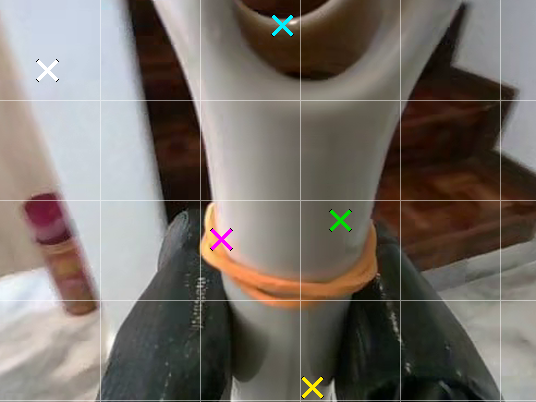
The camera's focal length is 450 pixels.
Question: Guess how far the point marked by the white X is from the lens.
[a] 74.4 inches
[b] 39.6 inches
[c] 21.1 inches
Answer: c

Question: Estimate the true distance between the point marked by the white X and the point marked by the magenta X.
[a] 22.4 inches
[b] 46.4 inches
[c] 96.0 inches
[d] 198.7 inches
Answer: a

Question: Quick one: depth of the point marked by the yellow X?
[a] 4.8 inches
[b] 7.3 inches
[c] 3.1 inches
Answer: c

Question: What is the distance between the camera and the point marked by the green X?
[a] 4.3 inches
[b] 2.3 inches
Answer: b

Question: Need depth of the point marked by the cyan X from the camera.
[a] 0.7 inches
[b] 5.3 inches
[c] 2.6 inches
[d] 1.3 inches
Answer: c

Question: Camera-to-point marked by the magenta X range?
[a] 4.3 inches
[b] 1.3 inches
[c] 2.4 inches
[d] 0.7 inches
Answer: c

